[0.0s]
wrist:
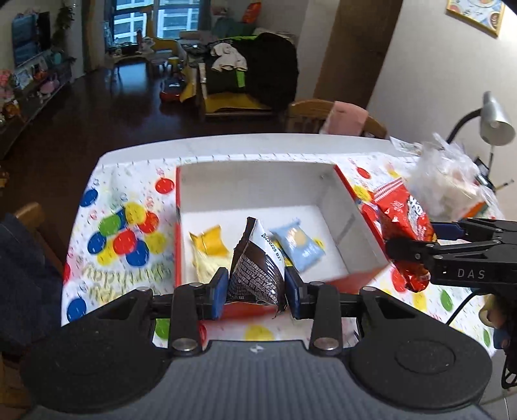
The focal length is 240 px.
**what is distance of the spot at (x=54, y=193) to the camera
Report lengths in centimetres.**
128.5 cm.

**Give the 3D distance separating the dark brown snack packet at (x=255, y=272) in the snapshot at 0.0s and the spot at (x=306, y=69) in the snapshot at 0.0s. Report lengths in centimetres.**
236.6 cm.

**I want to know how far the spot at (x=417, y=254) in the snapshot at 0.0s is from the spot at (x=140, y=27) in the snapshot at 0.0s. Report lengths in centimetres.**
506.0 cm.

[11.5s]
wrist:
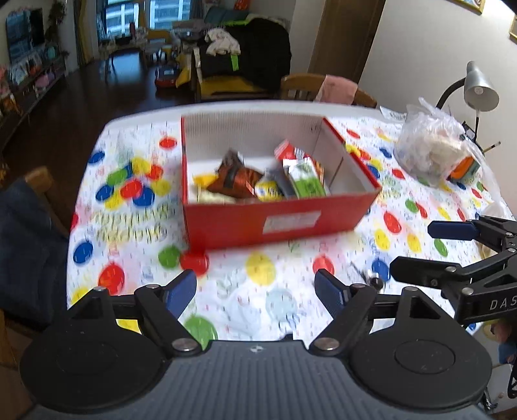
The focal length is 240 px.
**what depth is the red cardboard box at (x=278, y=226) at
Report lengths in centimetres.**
32.9 cm.

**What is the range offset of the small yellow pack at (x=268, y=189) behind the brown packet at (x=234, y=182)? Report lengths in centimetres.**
6.0 cm.

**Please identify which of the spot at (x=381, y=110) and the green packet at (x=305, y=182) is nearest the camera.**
The green packet at (x=305, y=182).

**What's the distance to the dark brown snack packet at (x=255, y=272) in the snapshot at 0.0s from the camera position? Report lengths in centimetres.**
12.8 cm.

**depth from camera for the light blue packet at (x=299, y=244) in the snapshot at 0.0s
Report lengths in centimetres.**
38.6 cm.

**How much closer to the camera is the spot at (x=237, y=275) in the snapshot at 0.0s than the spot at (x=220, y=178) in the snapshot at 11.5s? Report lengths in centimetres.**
23.5 cm.

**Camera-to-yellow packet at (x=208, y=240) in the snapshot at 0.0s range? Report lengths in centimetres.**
37.2 cm.

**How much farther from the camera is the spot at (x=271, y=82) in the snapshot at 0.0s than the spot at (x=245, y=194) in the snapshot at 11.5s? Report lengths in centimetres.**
142.4 cm.

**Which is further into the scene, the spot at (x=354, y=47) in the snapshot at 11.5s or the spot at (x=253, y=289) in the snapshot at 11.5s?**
The spot at (x=354, y=47) in the snapshot at 11.5s.

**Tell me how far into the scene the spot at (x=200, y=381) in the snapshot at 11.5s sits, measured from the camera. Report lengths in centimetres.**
4.6 cm.

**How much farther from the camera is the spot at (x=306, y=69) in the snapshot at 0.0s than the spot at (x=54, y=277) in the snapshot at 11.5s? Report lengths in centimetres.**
157.4 cm.

